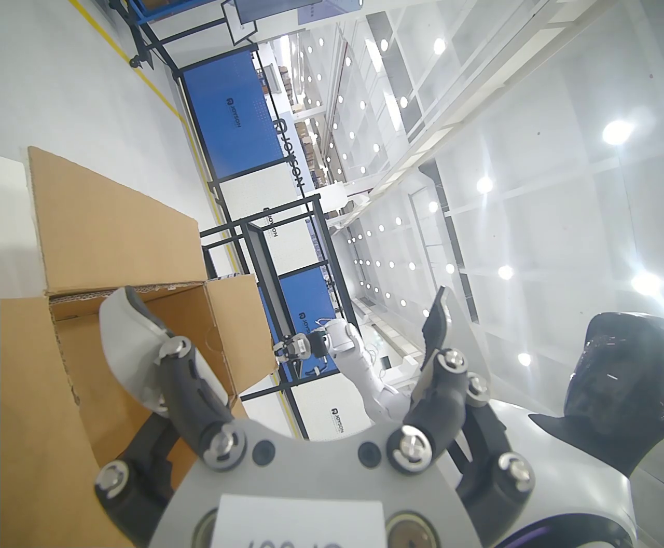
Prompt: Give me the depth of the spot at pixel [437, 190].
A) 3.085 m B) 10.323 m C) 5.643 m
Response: C)

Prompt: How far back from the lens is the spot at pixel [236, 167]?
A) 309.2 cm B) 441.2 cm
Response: A)

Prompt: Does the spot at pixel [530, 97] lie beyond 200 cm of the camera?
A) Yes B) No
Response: A)

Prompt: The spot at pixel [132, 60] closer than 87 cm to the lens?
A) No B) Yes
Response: A)

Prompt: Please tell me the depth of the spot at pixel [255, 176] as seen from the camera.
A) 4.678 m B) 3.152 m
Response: B)

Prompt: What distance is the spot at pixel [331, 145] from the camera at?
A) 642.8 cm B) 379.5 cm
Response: A)

